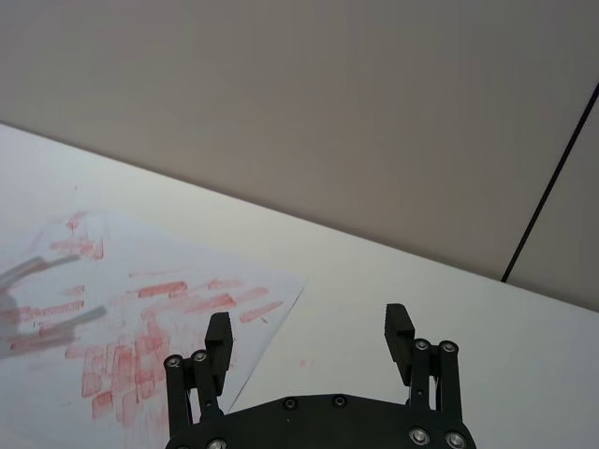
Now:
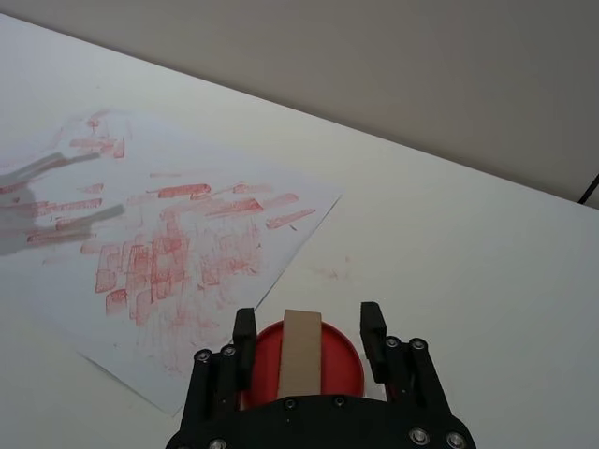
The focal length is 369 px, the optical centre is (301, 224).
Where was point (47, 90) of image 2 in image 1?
[25, 193]
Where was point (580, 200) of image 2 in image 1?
[502, 279]
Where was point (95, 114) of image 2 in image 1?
[74, 216]
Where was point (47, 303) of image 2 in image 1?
[32, 413]
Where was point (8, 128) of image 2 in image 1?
out of view
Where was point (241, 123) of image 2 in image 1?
[212, 221]
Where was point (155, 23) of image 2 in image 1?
[131, 131]
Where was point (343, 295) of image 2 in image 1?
[312, 381]
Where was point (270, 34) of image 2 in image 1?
[236, 143]
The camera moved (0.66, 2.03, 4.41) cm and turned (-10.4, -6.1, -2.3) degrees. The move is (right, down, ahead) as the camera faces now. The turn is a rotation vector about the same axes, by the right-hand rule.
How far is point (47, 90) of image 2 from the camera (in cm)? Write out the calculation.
Same point in image 1: (25, 193)
Lens distortion: small
With the camera's turn undone = (25, 193) rotated by (10.4, 6.1, 2.3) degrees = (77, 118)
Shift in x = 77 − 47 = 30 px
Pixels from centre = 77 − 301 = -224 px
Depth = (focal length × move right − pixels from centre × move ahead) ÷ shift = (369 × 0.66 − (-224) × 4.41) ÷ 30 = (243.54 − (-987.84)) ÷ 30 = 1231.38 ÷ 30 = 41.0 cm
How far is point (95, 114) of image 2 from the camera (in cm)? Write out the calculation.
Same point in image 1: (74, 216)
Lens distortion: small
With the camera's turn undone = (74, 216) rotated by (10.4, 6.1, 2.3) degrees = (123, 142)
Shift in x = 123 − 95 = 28 px
Pixels from centre = 123 − 301 = -178 px
Depth = (focal length × move right − pixels from centre × move ahead) ÷ shift = (369 × 0.66 − (-178) × 4.41) ÷ 28 = (243.54 − (-784.98)) ÷ 28 = 1028.52 ÷ 28 = 36.7 cm
